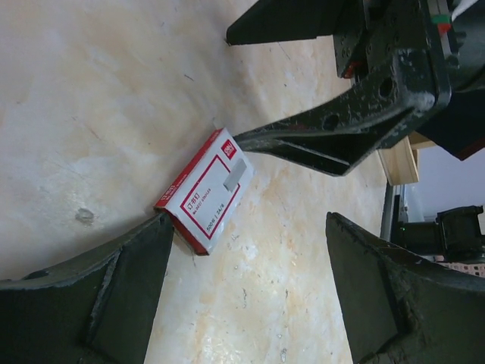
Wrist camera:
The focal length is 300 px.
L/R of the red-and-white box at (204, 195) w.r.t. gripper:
Left.
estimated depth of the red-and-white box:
16.3 cm.
